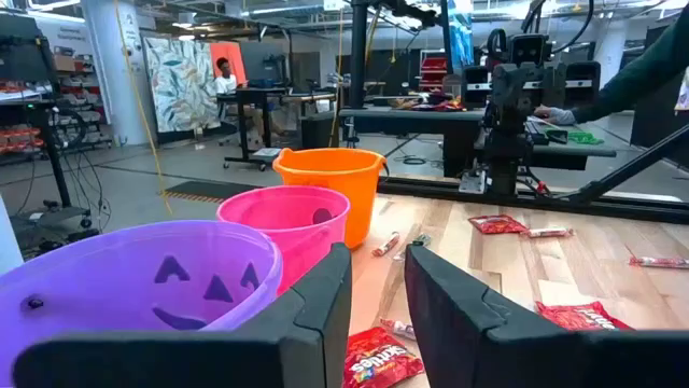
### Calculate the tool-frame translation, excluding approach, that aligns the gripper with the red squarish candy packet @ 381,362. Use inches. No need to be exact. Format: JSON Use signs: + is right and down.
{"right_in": 1, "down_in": 7}

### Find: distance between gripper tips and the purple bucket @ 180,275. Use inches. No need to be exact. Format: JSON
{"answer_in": 10}

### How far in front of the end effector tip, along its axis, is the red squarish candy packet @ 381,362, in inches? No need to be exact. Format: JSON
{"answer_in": 5}

